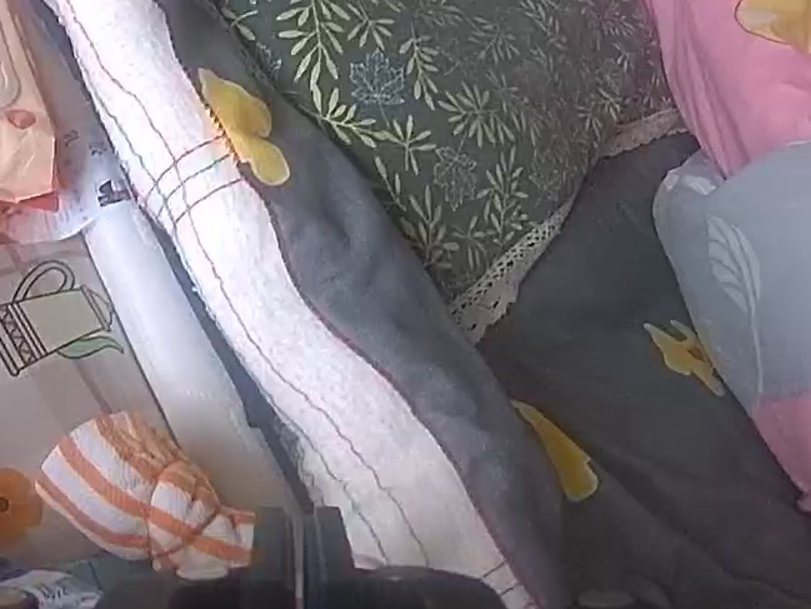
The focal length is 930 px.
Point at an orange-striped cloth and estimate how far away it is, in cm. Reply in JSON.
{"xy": [120, 482], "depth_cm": 35.4}
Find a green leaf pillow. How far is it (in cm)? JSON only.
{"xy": [446, 19], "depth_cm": 55.5}
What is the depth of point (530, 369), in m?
0.497
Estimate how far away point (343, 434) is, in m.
0.400
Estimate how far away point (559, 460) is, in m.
0.449
